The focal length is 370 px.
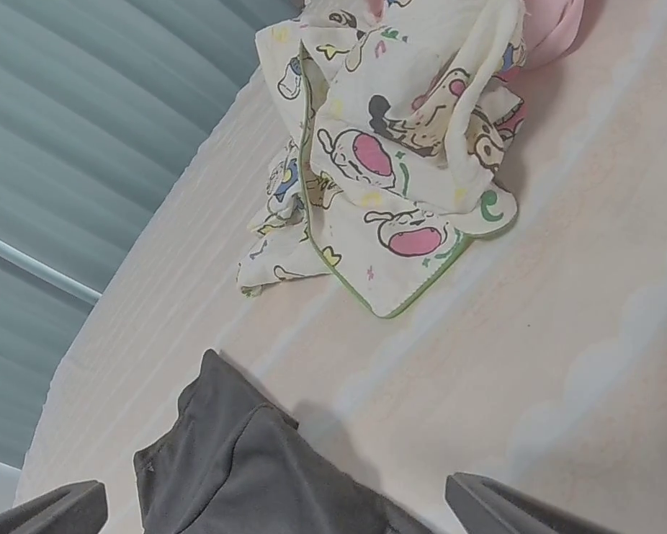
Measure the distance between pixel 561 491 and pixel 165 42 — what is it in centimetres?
152.6

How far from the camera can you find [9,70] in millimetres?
936

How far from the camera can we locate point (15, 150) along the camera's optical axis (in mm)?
1064

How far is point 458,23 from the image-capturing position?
0.15 metres

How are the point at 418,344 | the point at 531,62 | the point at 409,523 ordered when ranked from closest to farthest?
the point at 409,523, the point at 418,344, the point at 531,62

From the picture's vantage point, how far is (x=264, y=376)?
25.0cm

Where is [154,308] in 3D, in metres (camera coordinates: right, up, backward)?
(-0.280, -0.063, -0.541)

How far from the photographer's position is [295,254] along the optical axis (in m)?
0.26

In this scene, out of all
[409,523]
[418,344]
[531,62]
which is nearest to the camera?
[409,523]

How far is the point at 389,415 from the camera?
6.63 inches

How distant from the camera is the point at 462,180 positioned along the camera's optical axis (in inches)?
6.48

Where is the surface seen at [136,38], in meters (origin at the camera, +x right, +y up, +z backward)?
(-0.664, 0.834, -1.102)

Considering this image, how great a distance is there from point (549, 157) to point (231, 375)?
241mm

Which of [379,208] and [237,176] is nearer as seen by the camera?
[379,208]

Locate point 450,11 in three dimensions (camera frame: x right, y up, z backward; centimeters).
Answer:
(5.7, 11.6, -15.3)

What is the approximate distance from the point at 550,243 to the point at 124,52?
146.8cm

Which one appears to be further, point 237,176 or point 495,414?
point 237,176

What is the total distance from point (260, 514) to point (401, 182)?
0.19m

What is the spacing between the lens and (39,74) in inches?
39.25

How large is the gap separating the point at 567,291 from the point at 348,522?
0.13 meters

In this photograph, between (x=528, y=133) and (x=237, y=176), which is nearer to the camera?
(x=528, y=133)

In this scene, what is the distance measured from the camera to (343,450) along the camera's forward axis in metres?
0.17

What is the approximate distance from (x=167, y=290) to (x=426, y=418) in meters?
0.48
